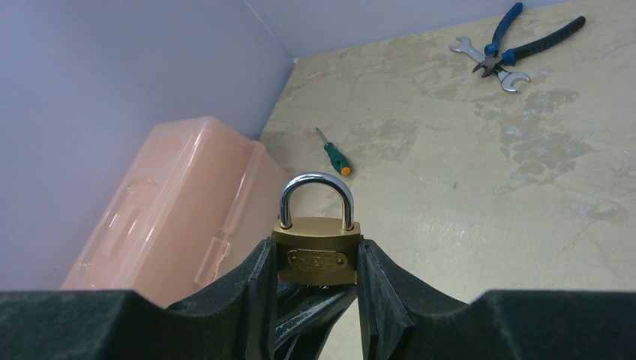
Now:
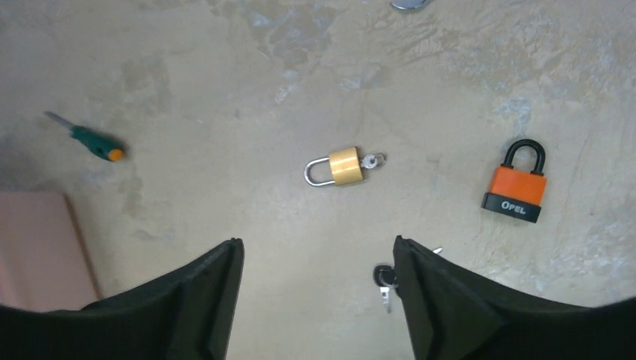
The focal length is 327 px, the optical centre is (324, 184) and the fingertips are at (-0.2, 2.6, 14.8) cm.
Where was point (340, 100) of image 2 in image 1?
[558, 216]
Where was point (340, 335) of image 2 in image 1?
out of view
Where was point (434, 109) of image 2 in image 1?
out of view
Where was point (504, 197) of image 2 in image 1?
out of view
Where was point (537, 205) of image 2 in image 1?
out of view
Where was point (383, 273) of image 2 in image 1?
out of view
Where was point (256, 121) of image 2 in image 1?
[468, 198]
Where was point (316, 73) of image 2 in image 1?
[546, 186]
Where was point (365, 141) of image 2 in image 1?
[569, 261]
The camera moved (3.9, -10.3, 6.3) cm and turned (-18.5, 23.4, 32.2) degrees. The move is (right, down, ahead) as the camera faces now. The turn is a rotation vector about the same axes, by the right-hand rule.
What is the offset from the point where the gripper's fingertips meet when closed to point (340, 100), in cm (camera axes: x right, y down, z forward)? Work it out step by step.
Same point in image 1: (558, 216)
Lens distortion: small
Corrected for the turn = (558, 216) rotated by (18.5, -23.4, -32.2) degrees = (365, 33)
Parallax in y = 33 − 100 = -67 px
Pixels from centre = 33 − 184 = -151 px
Depth = (focal length × move down − pixels from centre × move ahead) ÷ parallax = (327 × (-10.3) − (-151) × 6.3) ÷ (-67) = (-3368.1 − (-951.3)) ÷ (-67) = -2416.8 ÷ (-67) = 36.1 cm
Right of the camera = (x − centre x) × depth ÷ focal length = (340 − 324) × 36.1 ÷ 327 = 1.8 cm
Down from the camera = (y − centre y) × depth ÷ focal length = (100 − 184) × 36.1 ÷ 327 = -9.3 cm
Offset = (right, down, depth) − fingertips = (1.8, -9.3, 36.1) − (-0.2, 2.6, 14.8) = (2.0, -11.9, 21.3) cm
Would closing now pinch that exact spot? no
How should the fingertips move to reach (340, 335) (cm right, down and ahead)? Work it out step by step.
Same point in image 1: out of view, so can't triangulate
Depth ≈ 37.2 cm
Right of the camera = (x − centre x) × depth ÷ focal length = (340 − 324) × 37.2 ÷ 327 = 1.8 cm
Down from the camera = (y − centre y) × depth ÷ focal length = (335 − 184) × 37.2 ÷ 327 = 17.2 cm
Offset = (right, down, depth) − fingertips = (1.8, 17.2, 37.2) − (-0.2, 2.6, 14.8) = (2.0, 14.6, 22.4) cm
Would closing now pinch that exact spot? no
